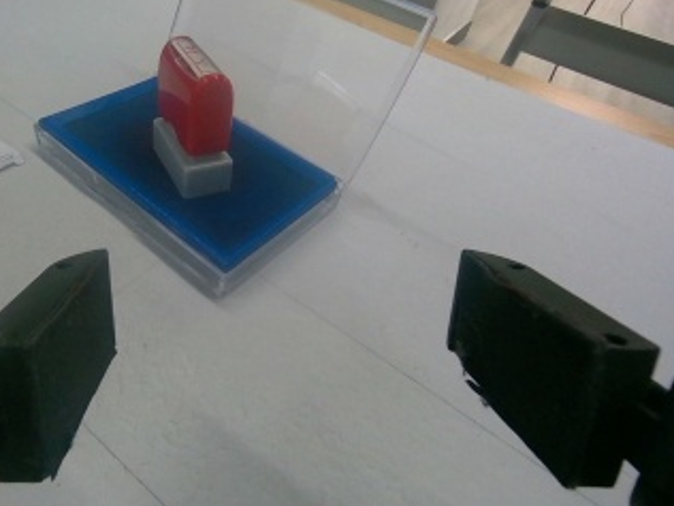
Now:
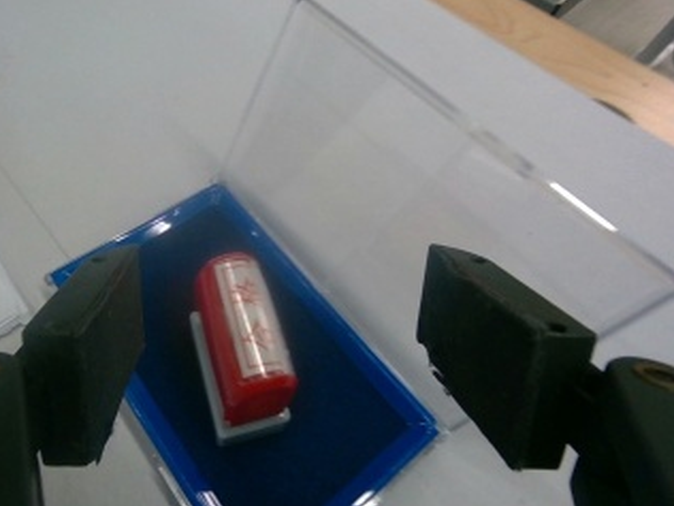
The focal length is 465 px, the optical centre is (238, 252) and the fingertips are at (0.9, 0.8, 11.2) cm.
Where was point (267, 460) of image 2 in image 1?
[220, 205]
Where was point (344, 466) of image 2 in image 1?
[275, 204]
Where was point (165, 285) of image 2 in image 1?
[128, 123]
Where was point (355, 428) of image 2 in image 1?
[280, 186]
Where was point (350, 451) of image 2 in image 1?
[278, 197]
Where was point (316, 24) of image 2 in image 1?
out of view
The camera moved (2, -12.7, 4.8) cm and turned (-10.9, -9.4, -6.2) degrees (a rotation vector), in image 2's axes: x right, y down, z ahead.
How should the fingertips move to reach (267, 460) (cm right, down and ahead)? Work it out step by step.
Match in image 1: (220, 205)
Lens distortion: small
With the camera's turn undone = (220, 205) rotated by (10.9, 9.4, 6.2) degrees = (308, 114)
Disparity in y = 114 − 460 = -346 px
Pixels from centre = 114 − 252 = -138 px
Depth = (focal length × move down − pixels from centre × move ahead) / disparity = (465 × (-12.7) − (-138) × 4.8) / (-346) = (-5905.5 − (-662.4)) / (-346) = -5243.1 / (-346) = 15.2 cm
Right of the camera = (x − centre x) × depth / focal length = (267 − 238) × 15.2 / 465 = 0.9 cm
Down from the camera = (y − centre y) × depth / focal length = (460 − 252) × 15.2 / 465 = 6.8 cm
Offset = (right, down, depth) − fingertips = (0.9, 6.8, 15.2) − (0.9, 0.8, 11.2) = (0.0, 6.0, 4.0) cm
Would closing now pinch that exact spot? no
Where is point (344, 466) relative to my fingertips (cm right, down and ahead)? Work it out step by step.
Match in image 1: (275, 204)
Lens distortion: small
With the camera's turn undone = (275, 204) rotated by (10.9, 9.4, 6.2) degrees = (367, 118)
Disparity in y = 118 − 466 = -348 px
Pixels from centre = 118 − 252 = -134 px
Depth = (focal length × move down − pixels from centre × move ahead) / disparity = (465 × (-12.7) − (-134) × 4.8) / (-348) = (-5905.5 − (-643.2)) / (-348) = -5262.3 / (-348) = 15.1 cm
Right of the camera = (x − centre x) × depth / focal length = (344 − 238) × 15.1 / 465 = 3.4 cm
Down from the camera = (y − centre y) × depth / focal length = (466 − 252) × 15.1 / 465 = 6.9 cm
Offset = (right, down, depth) − fingertips = (3.4, 6.9, 15.1) − (0.9, 0.8, 11.2) = (2.5, 6.1, 3.9) cm
Would closing now pinch that exact spot? no
